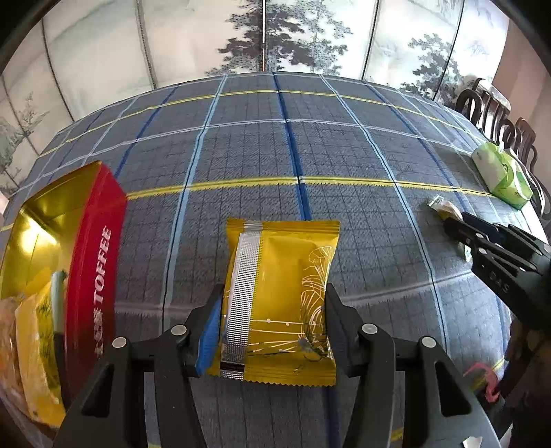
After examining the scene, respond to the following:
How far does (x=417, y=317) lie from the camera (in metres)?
0.122

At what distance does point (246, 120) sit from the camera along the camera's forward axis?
0.239m

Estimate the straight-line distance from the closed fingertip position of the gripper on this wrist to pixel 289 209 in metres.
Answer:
0.067

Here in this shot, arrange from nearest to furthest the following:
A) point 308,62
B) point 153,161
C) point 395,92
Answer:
point 153,161 < point 395,92 < point 308,62

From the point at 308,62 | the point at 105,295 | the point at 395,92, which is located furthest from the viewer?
the point at 308,62

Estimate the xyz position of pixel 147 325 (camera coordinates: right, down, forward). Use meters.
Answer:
(-0.087, 0.062, 0.117)

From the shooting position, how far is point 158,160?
20.1 cm

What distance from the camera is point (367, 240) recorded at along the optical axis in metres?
0.154

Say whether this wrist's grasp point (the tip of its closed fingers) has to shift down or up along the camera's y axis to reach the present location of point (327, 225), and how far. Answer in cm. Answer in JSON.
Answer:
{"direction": "up", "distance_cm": 4.0}

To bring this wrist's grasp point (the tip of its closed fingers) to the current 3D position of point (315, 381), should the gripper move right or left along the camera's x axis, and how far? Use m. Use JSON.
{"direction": "right", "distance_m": 0.020}

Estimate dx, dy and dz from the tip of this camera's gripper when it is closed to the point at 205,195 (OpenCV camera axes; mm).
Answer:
(-59, -68, 43)

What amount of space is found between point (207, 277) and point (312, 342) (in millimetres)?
82

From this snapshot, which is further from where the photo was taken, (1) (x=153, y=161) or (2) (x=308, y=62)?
(2) (x=308, y=62)

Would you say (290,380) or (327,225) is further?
(327,225)

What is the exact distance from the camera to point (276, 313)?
0.327 ft

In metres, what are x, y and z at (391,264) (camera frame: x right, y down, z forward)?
(0.090, 0.023, 0.144)

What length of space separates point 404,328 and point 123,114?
1.687 feet

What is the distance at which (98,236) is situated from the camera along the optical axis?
4.59 inches

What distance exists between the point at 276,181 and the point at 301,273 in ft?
0.324

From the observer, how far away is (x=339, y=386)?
0.101m

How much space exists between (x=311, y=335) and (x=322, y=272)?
0.035 m

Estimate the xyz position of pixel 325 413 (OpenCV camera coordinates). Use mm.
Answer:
(31, 108, 92)

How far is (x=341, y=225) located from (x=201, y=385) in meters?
0.152

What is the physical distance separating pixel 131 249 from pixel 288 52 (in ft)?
2.958

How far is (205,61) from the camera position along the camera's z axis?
2.017ft

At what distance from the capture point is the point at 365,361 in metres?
0.061

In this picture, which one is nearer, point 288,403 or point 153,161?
point 288,403
